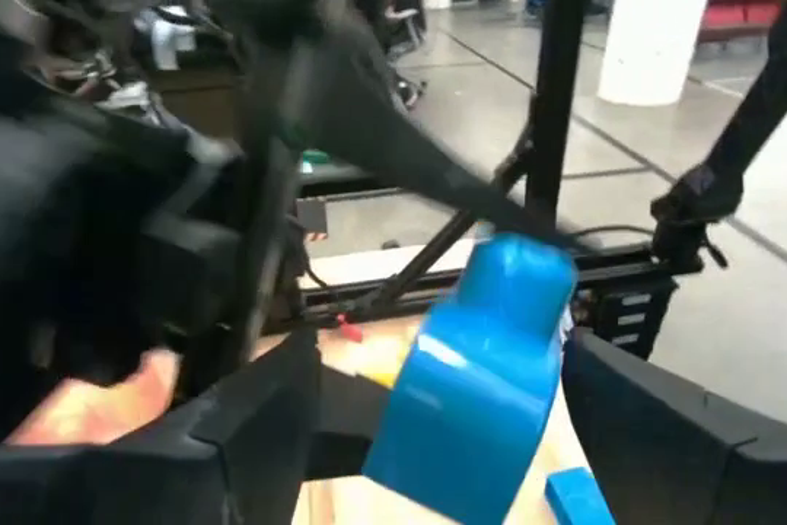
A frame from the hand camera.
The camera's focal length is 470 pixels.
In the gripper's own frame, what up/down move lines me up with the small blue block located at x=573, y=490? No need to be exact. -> 11 inches down
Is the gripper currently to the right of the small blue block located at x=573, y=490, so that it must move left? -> no
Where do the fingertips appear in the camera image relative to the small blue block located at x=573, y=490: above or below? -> above
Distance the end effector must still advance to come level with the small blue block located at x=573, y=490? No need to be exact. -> 9 inches
